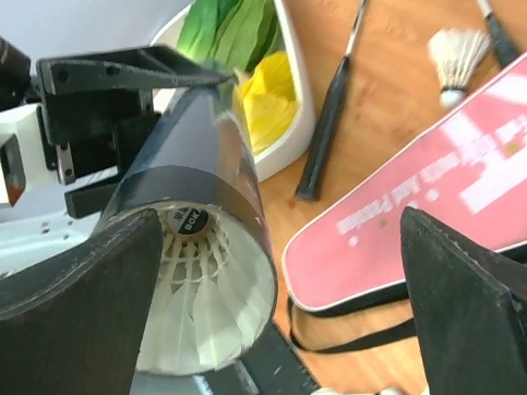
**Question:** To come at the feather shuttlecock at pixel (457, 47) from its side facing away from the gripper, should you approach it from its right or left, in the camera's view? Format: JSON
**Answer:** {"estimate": "right"}

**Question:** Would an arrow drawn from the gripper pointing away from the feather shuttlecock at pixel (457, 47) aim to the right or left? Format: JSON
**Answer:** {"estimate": "left"}

